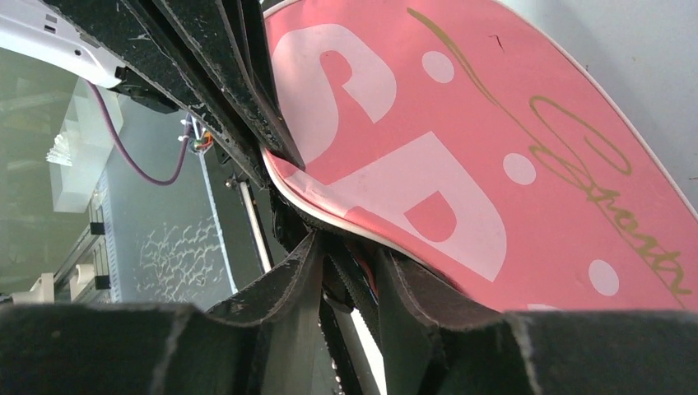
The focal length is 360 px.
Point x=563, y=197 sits 18.1 centimeters from the camera.
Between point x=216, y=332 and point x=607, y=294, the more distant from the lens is point x=607, y=294.
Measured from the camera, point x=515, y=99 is 20.3 centimeters away.
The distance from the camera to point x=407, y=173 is 16.0 centimeters.
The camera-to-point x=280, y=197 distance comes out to 13.4 centimeters.
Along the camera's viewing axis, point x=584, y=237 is 17.5 centimeters out.
